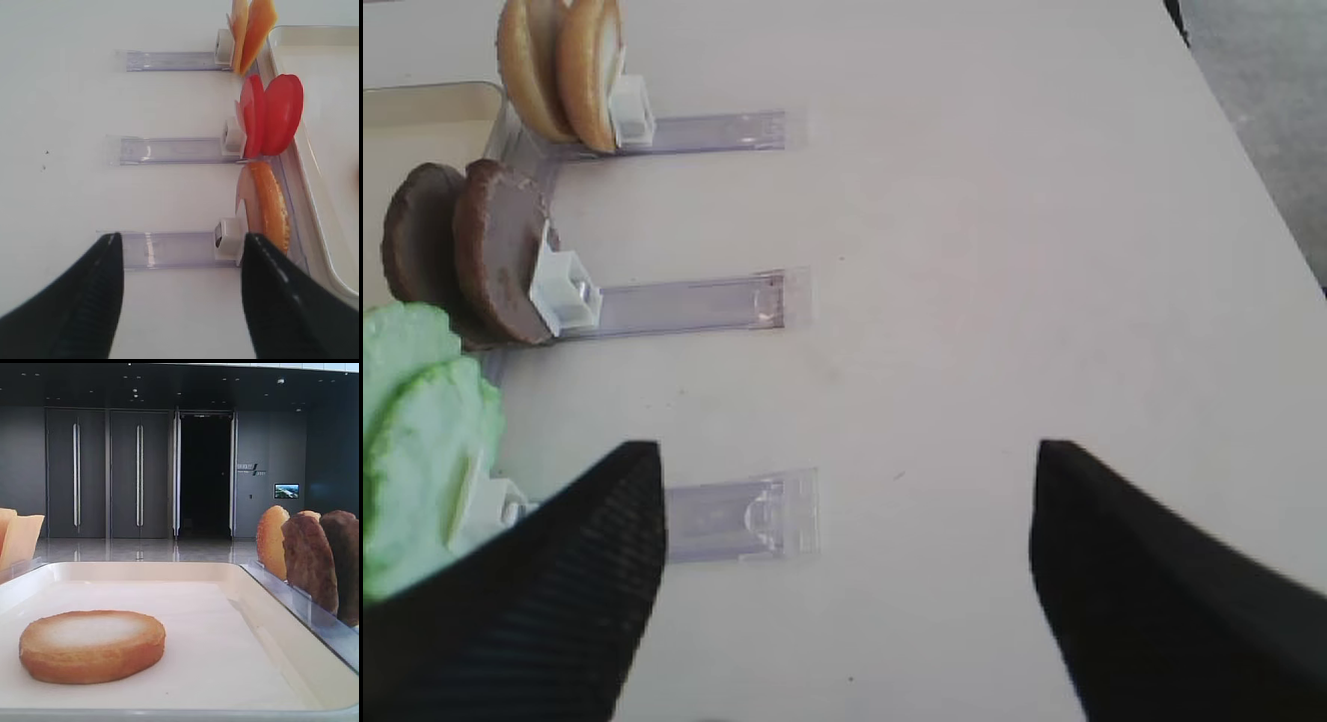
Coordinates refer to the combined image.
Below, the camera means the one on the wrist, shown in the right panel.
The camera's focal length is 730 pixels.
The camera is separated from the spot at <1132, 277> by 40.9 centimeters.
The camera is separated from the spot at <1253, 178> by 44.9 centimeters.
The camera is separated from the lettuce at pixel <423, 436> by 26.7 centimeters.
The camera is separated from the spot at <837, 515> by 33.5 centimeters.
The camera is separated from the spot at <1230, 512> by 32.9 centimeters.
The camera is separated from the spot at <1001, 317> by 39.8 centimeters.
